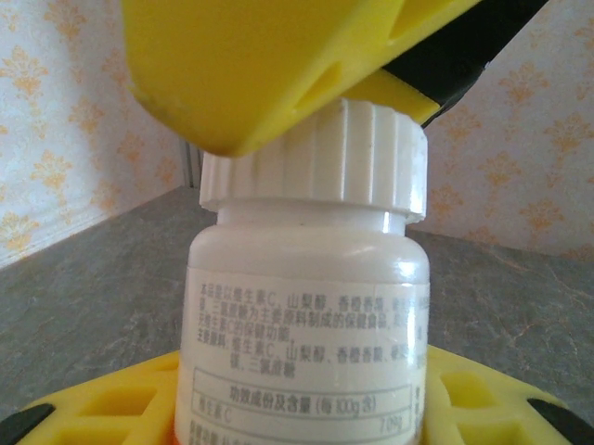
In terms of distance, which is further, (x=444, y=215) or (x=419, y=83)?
(x=444, y=215)

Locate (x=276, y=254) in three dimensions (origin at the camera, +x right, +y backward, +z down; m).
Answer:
(-0.002, -0.050, 0.004)

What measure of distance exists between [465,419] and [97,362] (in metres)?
0.345

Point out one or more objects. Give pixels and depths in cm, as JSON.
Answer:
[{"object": "white pill bottle", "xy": [305, 278], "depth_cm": 4.9}, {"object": "ribbed cap", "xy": [316, 154], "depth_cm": 5.1}]

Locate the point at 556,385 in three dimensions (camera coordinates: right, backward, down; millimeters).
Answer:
(226, -309, 139)

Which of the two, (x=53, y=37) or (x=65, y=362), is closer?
(x=65, y=362)

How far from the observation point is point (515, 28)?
3.71 inches

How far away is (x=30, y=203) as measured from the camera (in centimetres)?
47.4

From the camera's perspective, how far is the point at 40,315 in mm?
375

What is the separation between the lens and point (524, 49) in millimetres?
481

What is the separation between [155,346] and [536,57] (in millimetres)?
580

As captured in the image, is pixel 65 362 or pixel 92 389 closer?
pixel 92 389

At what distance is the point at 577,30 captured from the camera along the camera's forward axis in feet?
1.488

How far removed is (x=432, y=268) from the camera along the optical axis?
0.474 metres

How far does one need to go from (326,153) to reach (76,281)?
1.536 ft

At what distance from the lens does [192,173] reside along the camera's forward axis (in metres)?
0.744

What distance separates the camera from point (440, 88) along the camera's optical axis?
10.7 centimetres

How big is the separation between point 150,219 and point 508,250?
0.545 meters
